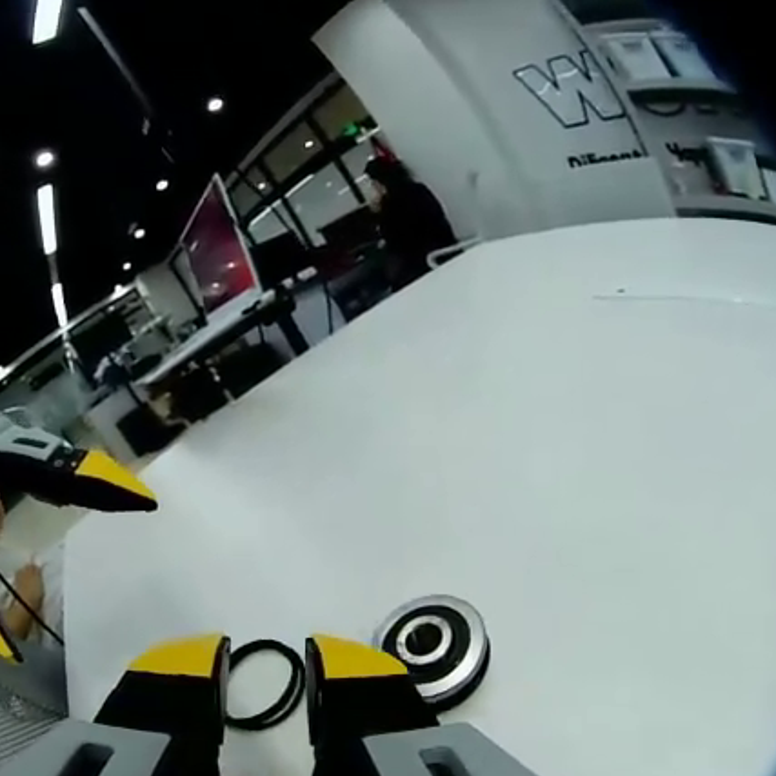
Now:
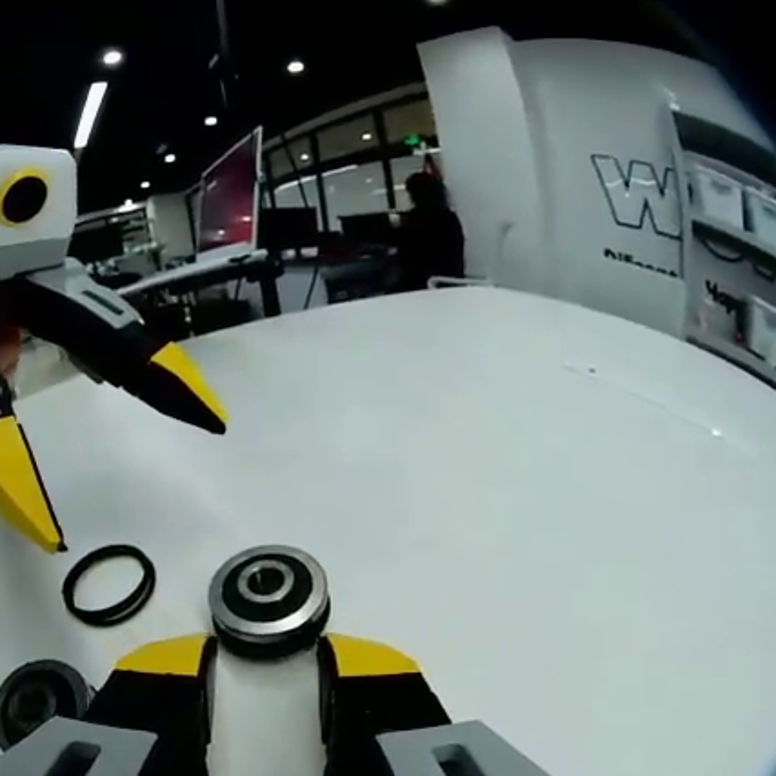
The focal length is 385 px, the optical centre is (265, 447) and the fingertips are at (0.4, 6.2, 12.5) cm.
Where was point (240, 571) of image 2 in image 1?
[397, 634]
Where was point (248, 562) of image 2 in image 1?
[402, 622]
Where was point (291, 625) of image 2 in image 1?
[458, 678]
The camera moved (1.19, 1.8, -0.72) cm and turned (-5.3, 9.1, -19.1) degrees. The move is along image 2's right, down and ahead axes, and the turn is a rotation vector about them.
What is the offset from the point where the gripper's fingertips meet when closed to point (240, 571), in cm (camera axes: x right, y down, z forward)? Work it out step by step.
Same point in image 1: (397, 634)
Lens distortion: too large to triangulate
Estimated depth ~ 13.2 cm
Right of the camera ~ -0.9 cm
Down from the camera ~ 4.4 cm
From the fingertips = (right, down, depth) - fingertips = (-0.9, 4.4, 13.2) - (0.4, 6.2, 12.5) = (-1.3, -1.8, 0.7) cm
Between the fingers? maybe
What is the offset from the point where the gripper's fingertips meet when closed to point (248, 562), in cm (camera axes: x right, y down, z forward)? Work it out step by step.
Same point in image 1: (402, 622)
Lens distortion: too large to triangulate
Estimated depth ~ 13.6 cm
Right of the camera ~ -0.7 cm
Down from the camera ~ 4.2 cm
From the fingertips = (right, down, depth) - fingertips = (-0.7, 4.2, 13.6) - (0.4, 6.2, 12.5) = (-1.1, -2.0, 1.1) cm
Between the fingers? no
